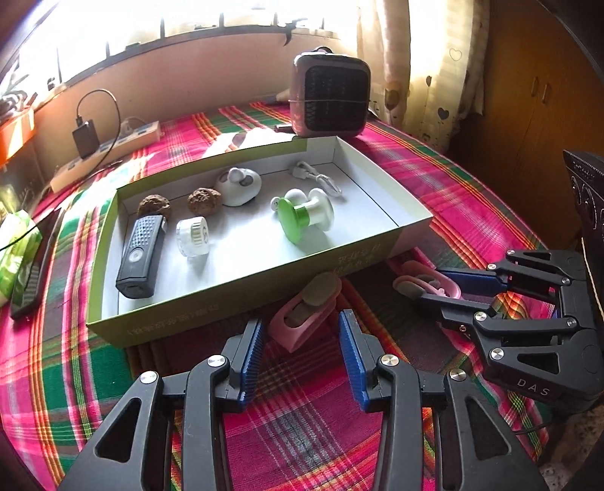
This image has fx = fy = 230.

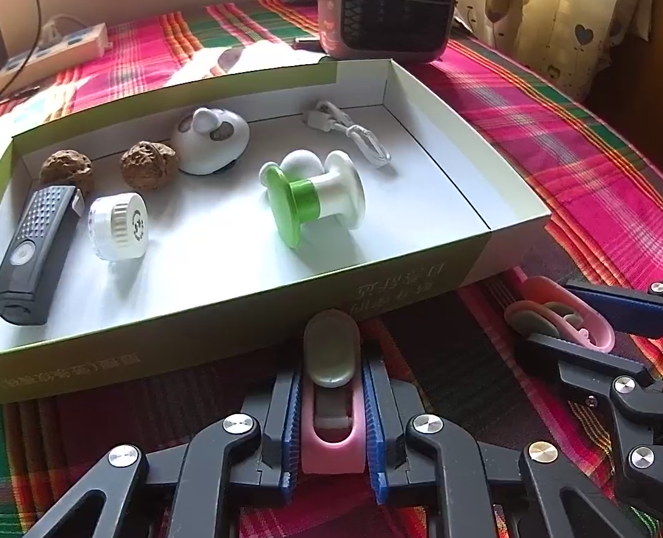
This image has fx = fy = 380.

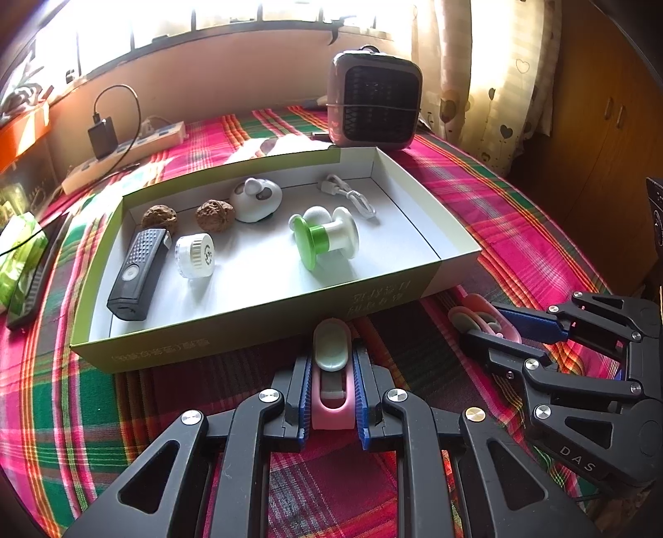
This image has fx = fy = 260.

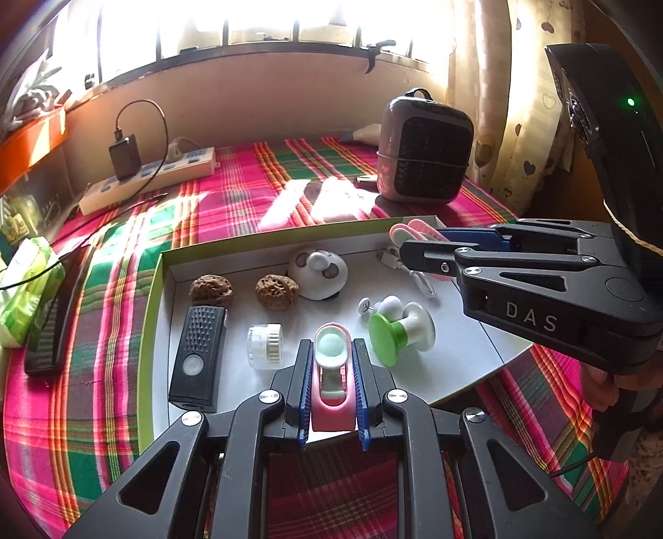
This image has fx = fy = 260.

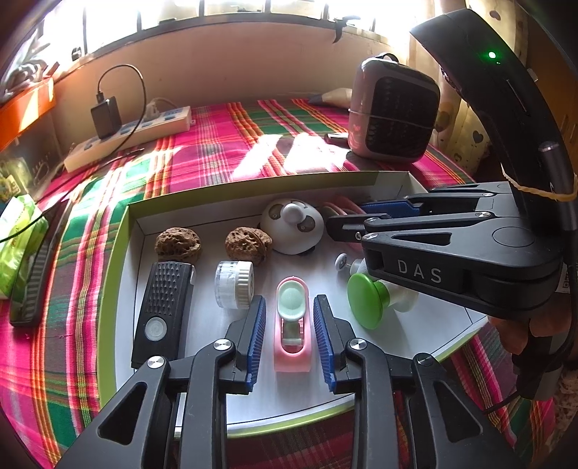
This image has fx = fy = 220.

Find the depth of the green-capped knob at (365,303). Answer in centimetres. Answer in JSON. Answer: {"estimate_cm": 11}
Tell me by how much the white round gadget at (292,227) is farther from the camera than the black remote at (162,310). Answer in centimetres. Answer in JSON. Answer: {"estimate_cm": 5}
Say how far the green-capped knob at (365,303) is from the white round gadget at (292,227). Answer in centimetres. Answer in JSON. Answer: {"estimate_cm": 7}
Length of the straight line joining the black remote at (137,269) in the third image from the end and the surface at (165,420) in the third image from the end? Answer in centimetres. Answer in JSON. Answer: {"estimate_cm": 9}
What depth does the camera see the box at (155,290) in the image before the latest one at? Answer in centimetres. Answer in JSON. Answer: {"estimate_cm": 14}
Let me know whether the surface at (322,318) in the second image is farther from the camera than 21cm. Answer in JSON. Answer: {"estimate": false}
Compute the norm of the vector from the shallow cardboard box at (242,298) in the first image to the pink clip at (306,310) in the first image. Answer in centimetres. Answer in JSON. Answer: {"estimate_cm": 4}
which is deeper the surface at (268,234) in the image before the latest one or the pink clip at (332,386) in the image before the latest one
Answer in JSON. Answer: {"estimate": "surface at (268,234) in the image before the latest one"}
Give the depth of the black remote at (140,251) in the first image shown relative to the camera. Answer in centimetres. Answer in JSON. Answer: {"estimate_cm": 13}
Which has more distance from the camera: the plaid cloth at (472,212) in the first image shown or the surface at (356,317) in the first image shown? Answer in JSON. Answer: {"estimate": "plaid cloth at (472,212) in the first image shown"}
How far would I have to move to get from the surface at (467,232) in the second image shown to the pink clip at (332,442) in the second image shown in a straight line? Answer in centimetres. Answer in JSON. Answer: {"estimate_cm": 12}
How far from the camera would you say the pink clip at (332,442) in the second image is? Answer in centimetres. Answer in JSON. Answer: {"estimate_cm": 10}
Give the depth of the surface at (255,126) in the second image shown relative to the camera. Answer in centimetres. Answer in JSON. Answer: {"estimate_cm": 21}
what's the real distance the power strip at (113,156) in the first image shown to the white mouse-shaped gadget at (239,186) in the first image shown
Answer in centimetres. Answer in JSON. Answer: {"estimate_cm": 31}
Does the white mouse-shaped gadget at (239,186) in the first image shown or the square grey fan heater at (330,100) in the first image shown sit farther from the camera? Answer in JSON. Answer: {"estimate": "square grey fan heater"}
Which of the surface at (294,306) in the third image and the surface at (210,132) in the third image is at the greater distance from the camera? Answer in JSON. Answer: {"estimate": "surface at (210,132) in the third image"}
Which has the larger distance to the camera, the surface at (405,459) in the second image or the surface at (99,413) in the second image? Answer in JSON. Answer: {"estimate": "surface at (99,413) in the second image"}
